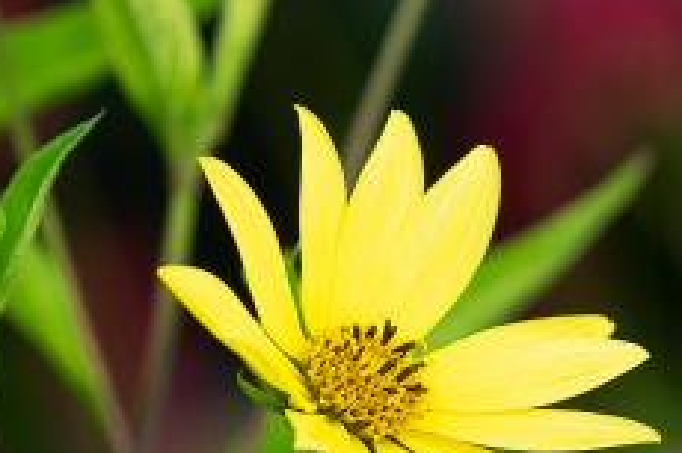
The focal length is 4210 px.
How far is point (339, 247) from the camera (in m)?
0.526
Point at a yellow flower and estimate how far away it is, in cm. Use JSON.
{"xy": [386, 341], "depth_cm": 53.4}
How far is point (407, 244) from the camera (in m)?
0.531
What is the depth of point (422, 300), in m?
0.535
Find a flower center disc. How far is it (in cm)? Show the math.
Pixel: (366, 377)
Opposite edges: (324, 336), (404, 418)
Size in pixels = √((404 - 324)² + (418 - 336)²) = 115 px
True size ≈ 1.4 cm
Depth = focal length · true size / size in pixels = 4210 · 1.4 / 115 = 51.3 cm
